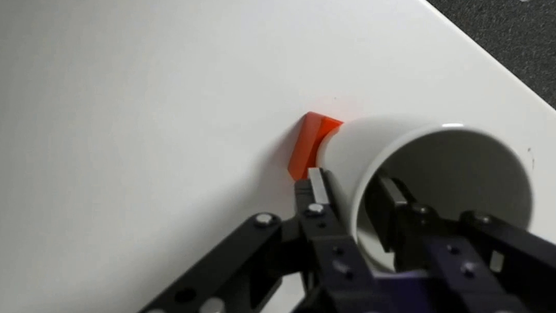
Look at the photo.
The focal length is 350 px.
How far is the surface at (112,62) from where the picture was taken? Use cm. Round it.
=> 24 cm
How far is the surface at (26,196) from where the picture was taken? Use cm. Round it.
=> 26 cm
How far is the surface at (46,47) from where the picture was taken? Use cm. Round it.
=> 24 cm
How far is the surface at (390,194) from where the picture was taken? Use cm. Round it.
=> 14 cm
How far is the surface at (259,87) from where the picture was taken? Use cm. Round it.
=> 26 cm
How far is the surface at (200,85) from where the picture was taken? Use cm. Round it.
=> 26 cm
